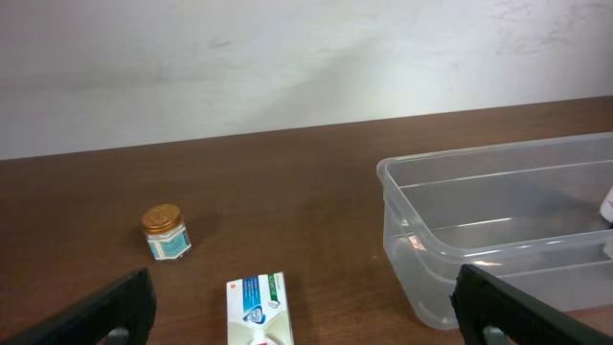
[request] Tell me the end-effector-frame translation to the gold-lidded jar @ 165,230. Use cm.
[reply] 14.3 cm left, 11.6 cm down, 18.2 cm forward
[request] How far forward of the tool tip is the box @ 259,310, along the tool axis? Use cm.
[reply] Approximately 10.2 cm
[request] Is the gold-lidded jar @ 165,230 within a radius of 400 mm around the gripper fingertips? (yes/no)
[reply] Yes
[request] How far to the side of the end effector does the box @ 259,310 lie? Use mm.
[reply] 38 mm left
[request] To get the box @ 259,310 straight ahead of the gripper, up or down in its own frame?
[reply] Down
